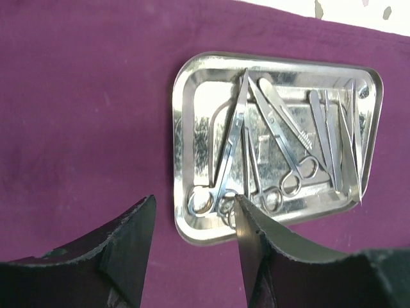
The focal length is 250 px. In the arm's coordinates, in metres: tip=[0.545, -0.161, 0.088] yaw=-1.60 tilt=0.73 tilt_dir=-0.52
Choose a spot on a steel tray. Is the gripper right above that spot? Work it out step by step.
Steel tray: at (181, 138)
Spot straight below the gripper: (167, 170)
Error right in the image: about 0.011 m
Error up in the image: about 0.025 m
Image right, in the arm's axes = (cos(yaw), sin(yaw)) = (cos(-1.60), sin(-1.60)) = (-0.029, -1.000)
Image up, in the arm's axes = (-sin(yaw), cos(yaw)) = (1.000, -0.029)
Move = error right * image right + error up * image up = 0.011 * (-0.029, -1.000) + 0.025 * (1.000, -0.029) = (0.025, -0.012) m
Target = tip + move = (0.545, -0.161) + (0.025, -0.012) = (0.570, -0.173) m
Distance to move = sqrt(0.025^2 + (-0.012)^2) = 0.028 m
Lined up (within 0.02 m)? 0.028 >= 0.02, so no
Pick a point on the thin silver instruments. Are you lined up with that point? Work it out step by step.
Thin silver instruments: at (282, 144)
Spot straight below the gripper: (167, 170)
Error right in the image: about 0.116 m
Error up in the image: about 0.014 m
Image right, in the arm's axes = (cos(yaw), sin(yaw)) = (cos(-1.60), sin(-1.60)) = (-0.029, -1.000)
Image up, in the arm's axes = (-sin(yaw), cos(yaw)) = (1.000, -0.029)
Move = error right * image right + error up * image up = 0.116 * (-0.029, -1.000) + 0.014 * (1.000, -0.029) = (0.011, -0.116) m
Target = tip + move = (0.545, -0.161) + (0.011, -0.116) = (0.556, -0.277) m
Distance to move = sqrt(0.011^2 + (-0.116)^2) = 0.117 m
Lined up (within 0.02 m)? 0.117 >= 0.02, so no
